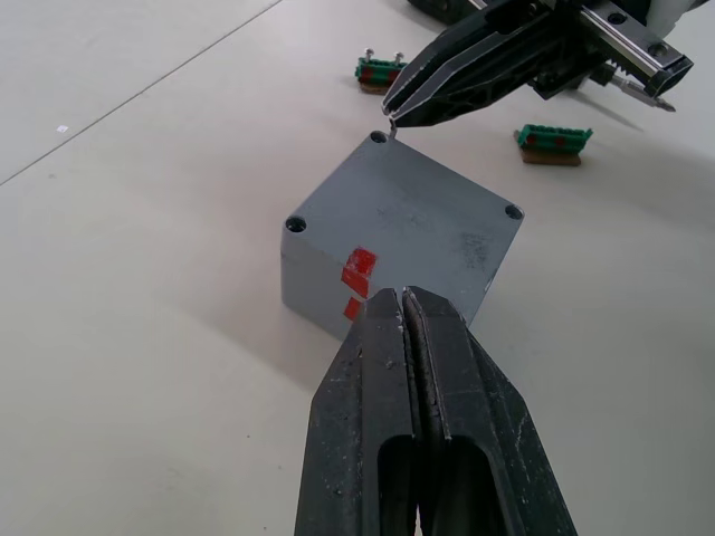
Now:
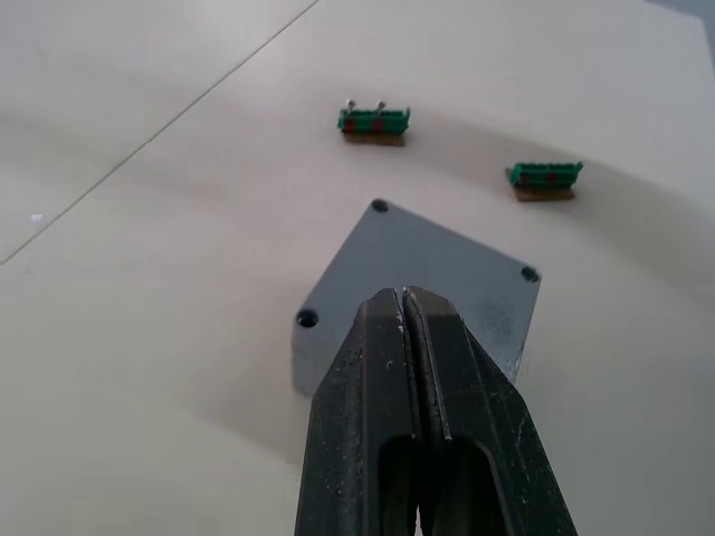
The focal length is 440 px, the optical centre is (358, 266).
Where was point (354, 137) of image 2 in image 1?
[370, 87]
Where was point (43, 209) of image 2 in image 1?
[68, 123]
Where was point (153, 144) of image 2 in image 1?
[176, 75]
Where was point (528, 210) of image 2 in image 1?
[532, 170]
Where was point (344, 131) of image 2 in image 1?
[361, 79]
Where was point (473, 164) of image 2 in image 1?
[483, 123]
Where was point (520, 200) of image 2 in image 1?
[525, 161]
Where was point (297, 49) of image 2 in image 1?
out of view
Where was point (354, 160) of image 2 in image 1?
[366, 107]
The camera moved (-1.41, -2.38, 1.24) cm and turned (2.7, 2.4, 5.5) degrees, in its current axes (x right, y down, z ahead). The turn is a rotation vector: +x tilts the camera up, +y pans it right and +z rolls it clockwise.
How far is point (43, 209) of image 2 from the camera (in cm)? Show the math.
In image 1: (68, 123)
Lens distortion: small
Corrected for the turn = (68, 123) rotated by (-2.7, -2.4, -5.5) degrees = (33, 171)
Shift in y = 171 - 209 = -38 px
Pixels from centre = 171 - 266 = -95 px
Depth = (focal length * move down - pixels from centre * move ahead) / shift = (440 * (-2.38) - (-95) * 1.24) / (-38) = (-1047.2 - (-117.8)) / (-38) = -929.4 / (-38) = 24.5 cm
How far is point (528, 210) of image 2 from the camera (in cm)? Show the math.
In image 1: (532, 170)
Lens distortion: small
Corrected for the turn = (532, 170) rotated by (-2.7, -2.4, -5.5) degrees = (501, 178)
Shift in y = 178 - 210 = -32 px
Pixels from centre = 178 - 266 = -88 px
Depth = (focal length * move down - pixels from centre * move ahead) / shift = (440 * (-2.38) - (-88) * 1.24) / (-32) = (-1047.2 - (-109.12)) / (-32) = -938.08 / (-32) = 29.3 cm
